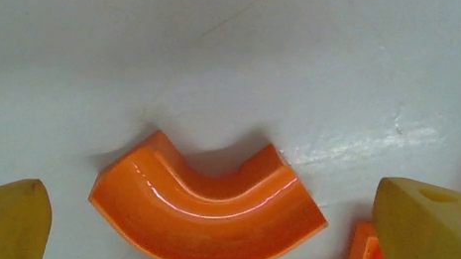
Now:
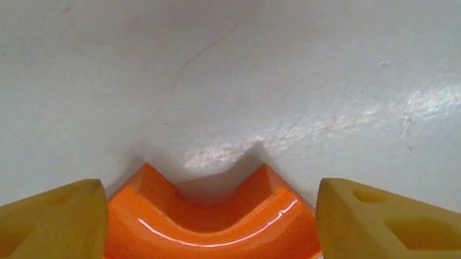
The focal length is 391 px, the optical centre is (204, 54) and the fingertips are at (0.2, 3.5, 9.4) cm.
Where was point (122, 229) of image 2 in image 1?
[132, 192]
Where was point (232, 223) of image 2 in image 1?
[237, 194]
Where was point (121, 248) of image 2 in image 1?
[130, 211]
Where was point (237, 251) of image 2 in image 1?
[240, 221]
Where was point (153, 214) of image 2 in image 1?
[164, 177]
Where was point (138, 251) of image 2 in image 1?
[146, 215]
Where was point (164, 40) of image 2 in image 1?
[184, 11]
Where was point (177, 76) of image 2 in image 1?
[194, 47]
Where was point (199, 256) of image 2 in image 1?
[205, 223]
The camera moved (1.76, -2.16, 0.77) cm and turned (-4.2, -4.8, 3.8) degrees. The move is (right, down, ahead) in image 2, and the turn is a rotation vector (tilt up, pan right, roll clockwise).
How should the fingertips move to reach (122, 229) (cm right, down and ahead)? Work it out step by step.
Match in image 1: (132, 192)
Lens distortion: small
Corrected for the turn = (132, 192) rotated by (4.2, 4.8, -3.8) degrees = (175, 162)
Disparity in y = 162 − 229 = -67 px
Pixels from centre = 162 − 54 = 108 px
Depth = (focal length × move down − pixels from centre × move ahead) / disparity = (391 × (-2.16) − 108 × 0.77) / (-67) = (-844.56 − 83.16) / (-67) = -927.72 / (-67) = 13.8 cm
Right of the camera = (x − centre x) × depth / focal length = (122 − 204) × 13.8 / 391 = -2.9 cm
Down from the camera = (y − centre y) × depth / focal length = (229 − 54) × 13.8 / 391 = 6.2 cm
Offset = (right, down, depth) − fingertips = (-2.9, 6.2, 13.8) − (0.2, 3.5, 9.4) = (-3.1, 2.7, 4.4) cm
Between the fingers? no
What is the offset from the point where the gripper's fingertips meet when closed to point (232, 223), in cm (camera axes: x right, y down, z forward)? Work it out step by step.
Match in image 1: (237, 194)
Lens distortion: small
Corrected for the turn = (237, 194) rotated by (4.2, 4.8, -3.8) degrees = (277, 160)
Disparity in y = 160 − 223 = -63 px
Pixels from centre = 160 − 54 = 106 px
Depth = (focal length × move down − pixels from centre × move ahead) / disparity = (391 × (-2.16) − 106 × 0.77) / (-63) = (-844.56 − 81.62) / (-63) = -926.18 / (-63) = 14.7 cm
Right of the camera = (x − centre x) × depth / focal length = (232 − 204) × 14.7 / 391 = 1.1 cm
Down from the camera = (y − centre y) × depth / focal length = (223 − 54) × 14.7 / 391 = 6.4 cm
Offset = (right, down, depth) − fingertips = (1.1, 6.4, 14.7) − (0.2, 3.5, 9.4) = (0.9, 2.9, 5.3) cm
Between the fingers? no
